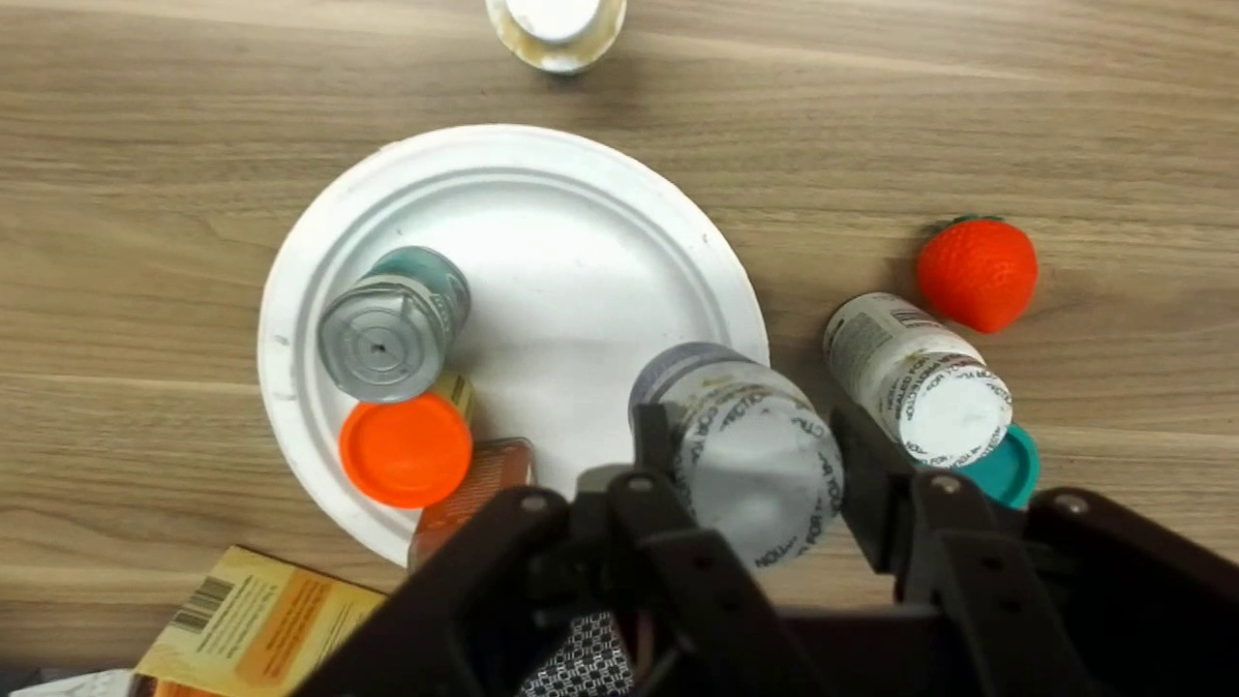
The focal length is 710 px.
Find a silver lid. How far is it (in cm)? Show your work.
Pixel: (380, 351)
Edges: (357, 288), (399, 401)
Size in the image = √((399 − 357)² + (401 − 288)²) = 121 px
Real size ≈ 4.3 cm
Distance = focal length × real size / size in the image = 710 × 4.3 / 121 = 25.2 cm
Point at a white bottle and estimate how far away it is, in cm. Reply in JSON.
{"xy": [914, 374], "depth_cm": 24.9}
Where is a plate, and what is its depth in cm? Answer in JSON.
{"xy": [600, 264], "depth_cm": 30.8}
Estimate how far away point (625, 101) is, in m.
0.288
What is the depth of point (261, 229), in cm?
30.2
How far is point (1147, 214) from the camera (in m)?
0.309
